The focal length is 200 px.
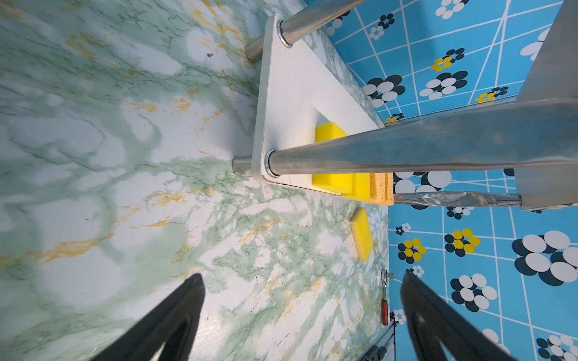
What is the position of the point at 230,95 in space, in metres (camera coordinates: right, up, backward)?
(-0.093, 0.088, -0.262)

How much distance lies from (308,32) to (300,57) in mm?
42

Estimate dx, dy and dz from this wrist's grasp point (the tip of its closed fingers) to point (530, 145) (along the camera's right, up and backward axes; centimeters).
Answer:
(12.1, 6.1, -1.2)

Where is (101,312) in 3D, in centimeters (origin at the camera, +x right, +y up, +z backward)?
(-15.4, -10.4, -15.6)

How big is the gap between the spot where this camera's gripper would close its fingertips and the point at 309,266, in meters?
0.300

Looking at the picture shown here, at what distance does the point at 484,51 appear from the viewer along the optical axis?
0.553 m

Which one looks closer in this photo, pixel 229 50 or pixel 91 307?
pixel 91 307

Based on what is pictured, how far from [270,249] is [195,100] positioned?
0.211m

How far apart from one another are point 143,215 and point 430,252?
0.866m

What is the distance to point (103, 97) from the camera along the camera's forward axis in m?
0.166

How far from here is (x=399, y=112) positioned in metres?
0.855

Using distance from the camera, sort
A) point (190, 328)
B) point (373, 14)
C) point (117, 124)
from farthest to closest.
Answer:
point (373, 14), point (117, 124), point (190, 328)

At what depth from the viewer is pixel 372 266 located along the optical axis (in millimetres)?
626

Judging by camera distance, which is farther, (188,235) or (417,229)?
(417,229)

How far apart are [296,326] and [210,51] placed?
0.397 m

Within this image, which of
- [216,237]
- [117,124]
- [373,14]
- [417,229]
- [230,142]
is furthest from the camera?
[417,229]

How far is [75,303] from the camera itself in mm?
146

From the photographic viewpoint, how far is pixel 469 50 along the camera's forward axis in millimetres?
555

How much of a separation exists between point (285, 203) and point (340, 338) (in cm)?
32.6

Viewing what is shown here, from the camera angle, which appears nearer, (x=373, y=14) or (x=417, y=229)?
(x=373, y=14)

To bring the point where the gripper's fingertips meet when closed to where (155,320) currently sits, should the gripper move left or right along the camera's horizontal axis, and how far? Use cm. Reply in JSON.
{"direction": "left", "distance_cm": 4.8}

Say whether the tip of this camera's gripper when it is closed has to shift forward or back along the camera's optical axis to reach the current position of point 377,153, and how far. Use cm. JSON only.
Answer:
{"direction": "forward", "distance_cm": 5.6}

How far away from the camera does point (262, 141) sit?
214 millimetres

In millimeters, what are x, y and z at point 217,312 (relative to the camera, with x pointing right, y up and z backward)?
(-95, -153, -228)

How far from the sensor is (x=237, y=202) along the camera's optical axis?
259mm

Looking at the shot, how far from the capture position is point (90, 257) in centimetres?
15.4

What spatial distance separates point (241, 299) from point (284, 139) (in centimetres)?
19.5
